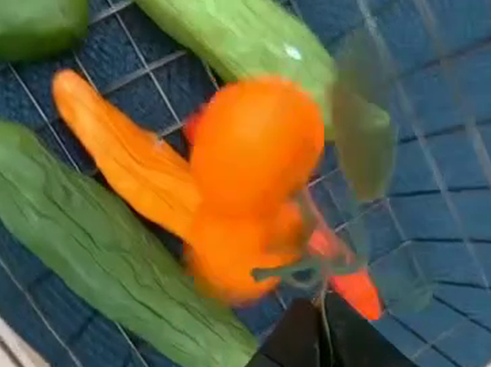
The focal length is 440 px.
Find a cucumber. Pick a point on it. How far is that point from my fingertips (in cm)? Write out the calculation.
Where the fingertips would meet: pixel (308, 315), depth ~ 10.9 cm
Cucumber: pixel (71, 220), depth ~ 17.1 cm
Forward = object depth - fingertip depth = 17.1 - 10.9 = 6.2 cm
Right of the fingertips ~ -8.7 cm
Down from the fingertips ~ -2.6 cm
Distance = sqrt(forward**2 + right**2 + down**2) = sqrt(6.2**2 + (-8.7)**2 + (-2.6)**2) = 11.0 cm
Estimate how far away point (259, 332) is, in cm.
24.1
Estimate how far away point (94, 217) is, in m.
0.177
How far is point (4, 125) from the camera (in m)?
0.165
